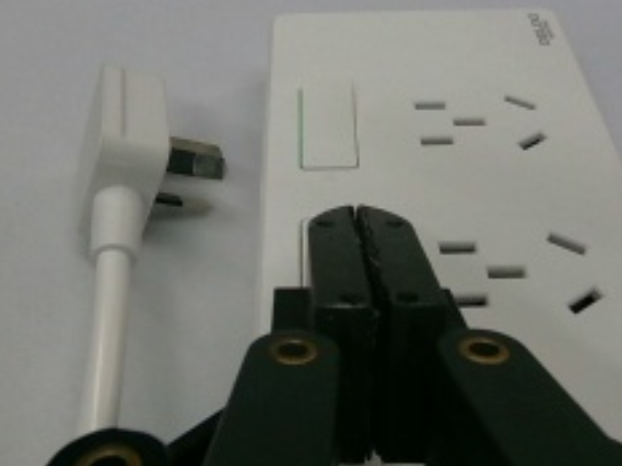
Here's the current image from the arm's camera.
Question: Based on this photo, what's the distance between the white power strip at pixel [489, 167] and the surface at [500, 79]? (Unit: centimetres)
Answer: ~3.2 centimetres

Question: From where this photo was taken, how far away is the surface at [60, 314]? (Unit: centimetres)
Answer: The surface at [60, 314] sits about 14.3 centimetres away.

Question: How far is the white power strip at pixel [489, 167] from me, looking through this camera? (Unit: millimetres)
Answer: I'd estimate 136 millimetres.

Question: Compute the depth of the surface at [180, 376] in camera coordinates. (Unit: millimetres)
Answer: 133 millimetres, roughly.

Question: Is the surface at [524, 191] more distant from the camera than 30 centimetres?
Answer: No

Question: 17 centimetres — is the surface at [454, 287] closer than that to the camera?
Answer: Yes

